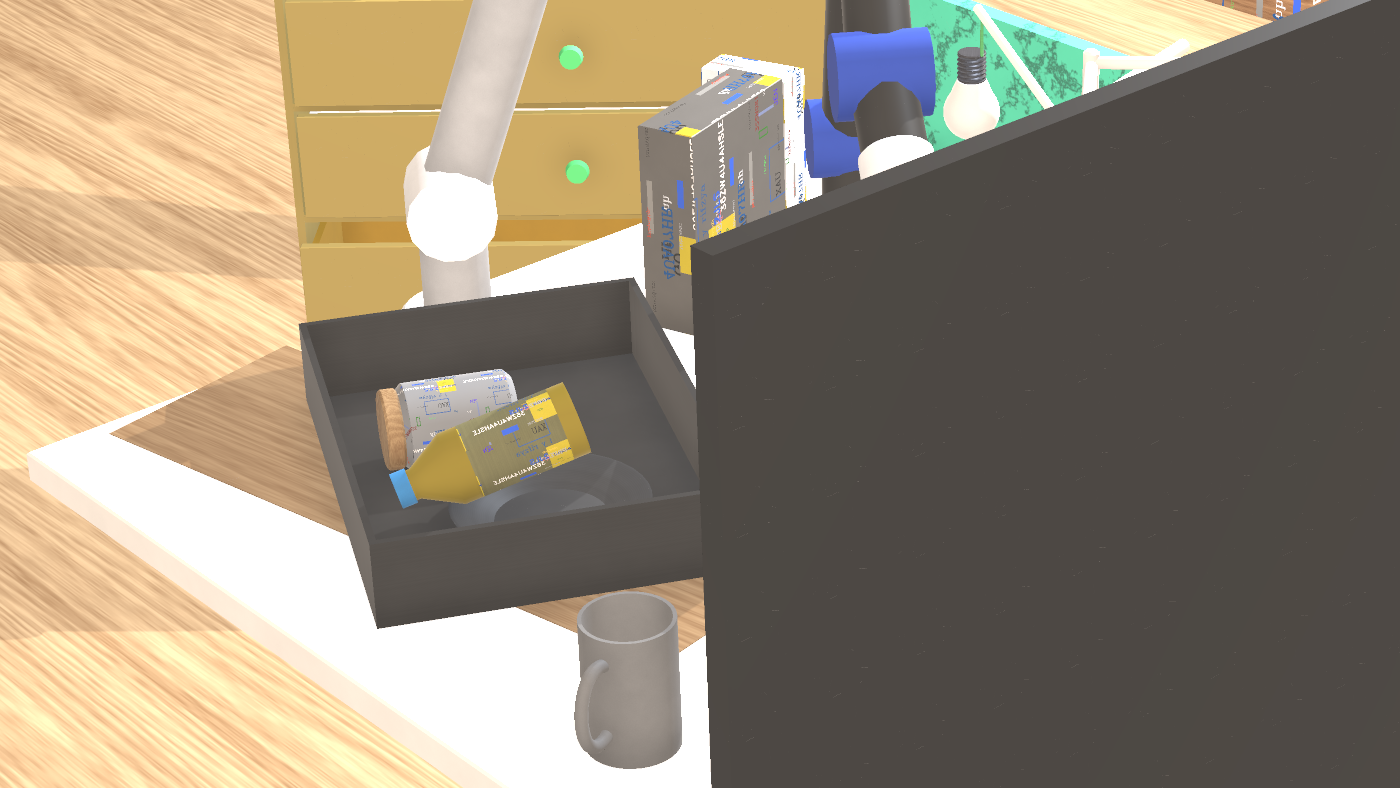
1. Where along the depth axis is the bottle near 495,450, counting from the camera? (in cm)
Approximately 251 cm.
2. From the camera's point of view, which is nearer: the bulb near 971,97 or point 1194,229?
Point 1194,229.
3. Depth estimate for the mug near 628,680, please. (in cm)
Approximately 220 cm.
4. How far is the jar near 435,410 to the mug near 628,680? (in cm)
Approximately 47 cm.
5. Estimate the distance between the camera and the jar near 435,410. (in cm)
Approximately 260 cm.
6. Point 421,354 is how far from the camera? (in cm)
Approximately 277 cm.
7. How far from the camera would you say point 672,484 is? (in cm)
Approximately 260 cm.
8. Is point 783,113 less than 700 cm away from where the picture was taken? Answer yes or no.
Yes.
